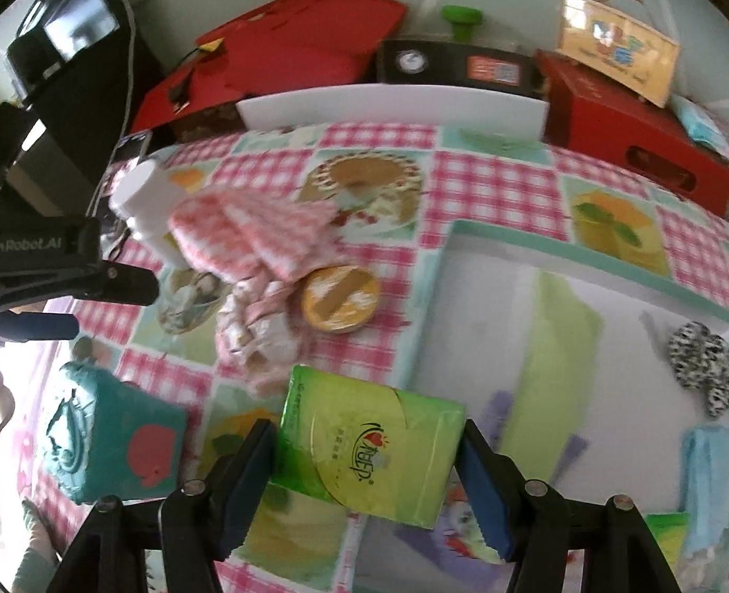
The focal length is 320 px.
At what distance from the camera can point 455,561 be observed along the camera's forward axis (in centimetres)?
11.6

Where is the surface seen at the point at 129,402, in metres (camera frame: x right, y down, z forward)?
(-0.134, 0.055, 0.141)

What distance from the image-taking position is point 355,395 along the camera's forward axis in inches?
4.09

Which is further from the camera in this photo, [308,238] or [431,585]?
[308,238]

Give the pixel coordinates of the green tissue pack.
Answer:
[368,454]

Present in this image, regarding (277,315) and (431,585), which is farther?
(277,315)

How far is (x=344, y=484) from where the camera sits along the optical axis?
0.305 feet

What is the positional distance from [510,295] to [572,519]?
0.16m

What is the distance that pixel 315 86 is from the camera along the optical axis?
0.35m

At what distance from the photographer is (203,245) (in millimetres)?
211

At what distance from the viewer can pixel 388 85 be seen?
324 millimetres

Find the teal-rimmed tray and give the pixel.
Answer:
(555, 254)

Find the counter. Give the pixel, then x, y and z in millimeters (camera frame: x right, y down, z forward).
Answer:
(492,178), at (114, -109, 263)

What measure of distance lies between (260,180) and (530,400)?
1.014ft

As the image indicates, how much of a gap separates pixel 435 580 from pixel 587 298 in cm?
20.8

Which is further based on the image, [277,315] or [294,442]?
[277,315]

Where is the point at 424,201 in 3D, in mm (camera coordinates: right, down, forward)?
(49, -80, 259)

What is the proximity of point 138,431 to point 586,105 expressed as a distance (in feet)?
1.79

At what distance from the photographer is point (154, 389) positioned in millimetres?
213

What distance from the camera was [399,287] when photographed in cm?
22.3
